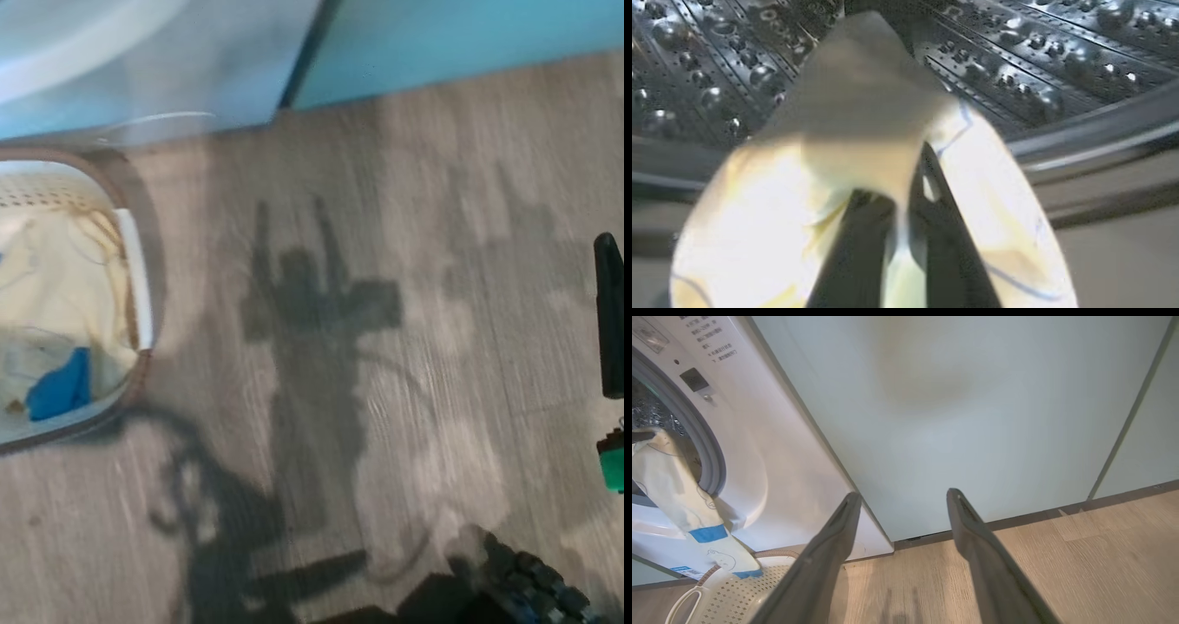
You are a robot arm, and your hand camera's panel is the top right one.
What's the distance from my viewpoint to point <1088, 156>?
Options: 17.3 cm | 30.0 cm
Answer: 17.3 cm
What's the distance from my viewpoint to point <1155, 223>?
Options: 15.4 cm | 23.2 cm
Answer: 15.4 cm
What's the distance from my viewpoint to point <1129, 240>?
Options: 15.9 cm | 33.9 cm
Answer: 15.9 cm
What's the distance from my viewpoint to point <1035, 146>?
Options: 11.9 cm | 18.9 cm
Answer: 18.9 cm
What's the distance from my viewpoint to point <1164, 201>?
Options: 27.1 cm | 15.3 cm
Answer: 15.3 cm
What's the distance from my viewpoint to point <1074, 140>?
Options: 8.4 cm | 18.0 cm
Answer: 18.0 cm
